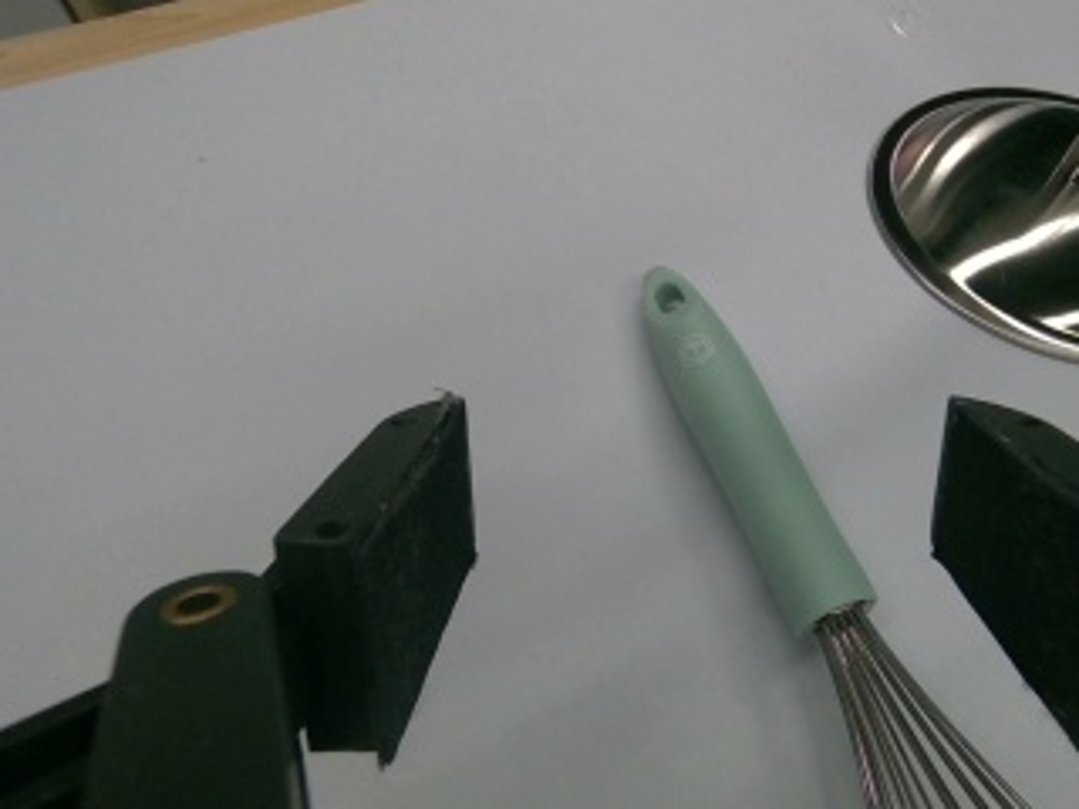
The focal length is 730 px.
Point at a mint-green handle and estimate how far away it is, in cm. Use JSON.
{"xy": [814, 571], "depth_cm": 17.8}
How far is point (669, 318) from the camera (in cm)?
22.6
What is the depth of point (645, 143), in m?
0.30
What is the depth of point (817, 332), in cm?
24.9
